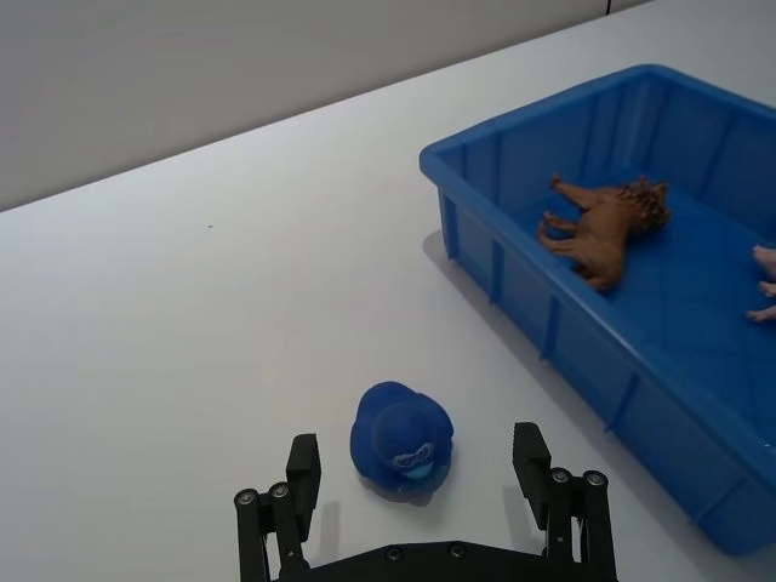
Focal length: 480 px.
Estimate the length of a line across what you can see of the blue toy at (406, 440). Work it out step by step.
Real size: about 4.5 cm
Edges: (353, 425), (450, 454)
Size in the image = sqrt((450 - 353)^2 + (454 - 425)^2) = 101 px
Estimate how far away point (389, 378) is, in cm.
26.0
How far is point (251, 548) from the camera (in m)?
0.145
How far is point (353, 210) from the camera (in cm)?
36.6
